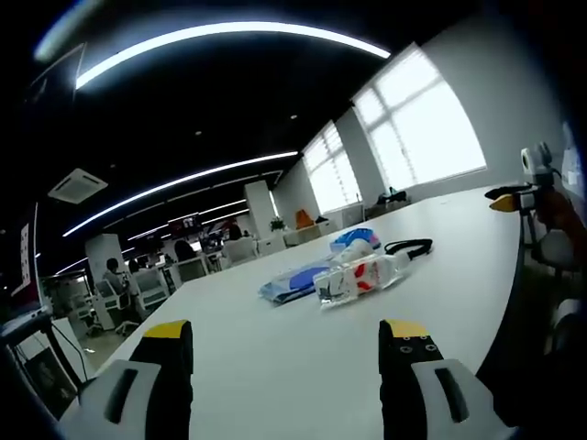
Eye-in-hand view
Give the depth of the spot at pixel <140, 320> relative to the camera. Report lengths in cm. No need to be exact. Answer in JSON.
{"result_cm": 248}
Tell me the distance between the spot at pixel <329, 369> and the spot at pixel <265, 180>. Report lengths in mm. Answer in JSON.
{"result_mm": 6265}
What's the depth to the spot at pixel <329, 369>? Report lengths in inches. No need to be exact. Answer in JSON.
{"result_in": 6}
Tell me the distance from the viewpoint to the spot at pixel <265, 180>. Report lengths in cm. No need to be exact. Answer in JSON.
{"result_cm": 610}
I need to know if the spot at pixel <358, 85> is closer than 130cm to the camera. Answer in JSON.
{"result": false}
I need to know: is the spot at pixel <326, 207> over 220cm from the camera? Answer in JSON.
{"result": true}
